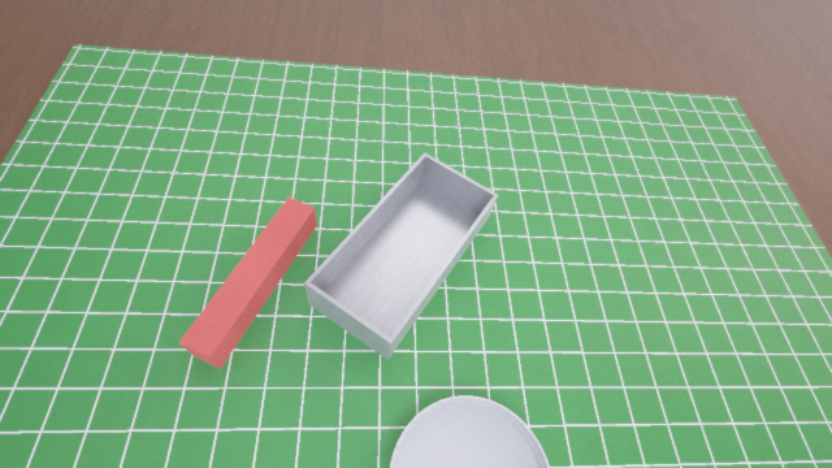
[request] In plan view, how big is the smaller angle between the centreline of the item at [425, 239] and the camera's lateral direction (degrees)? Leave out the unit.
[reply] 57
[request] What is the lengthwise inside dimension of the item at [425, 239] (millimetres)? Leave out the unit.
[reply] 134
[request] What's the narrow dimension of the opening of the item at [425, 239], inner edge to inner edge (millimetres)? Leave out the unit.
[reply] 61
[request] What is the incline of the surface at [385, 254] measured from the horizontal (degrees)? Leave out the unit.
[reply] 0
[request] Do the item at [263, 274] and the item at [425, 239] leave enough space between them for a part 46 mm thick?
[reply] No.
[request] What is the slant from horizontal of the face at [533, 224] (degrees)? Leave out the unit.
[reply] 0
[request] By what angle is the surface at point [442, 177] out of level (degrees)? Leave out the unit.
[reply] 90
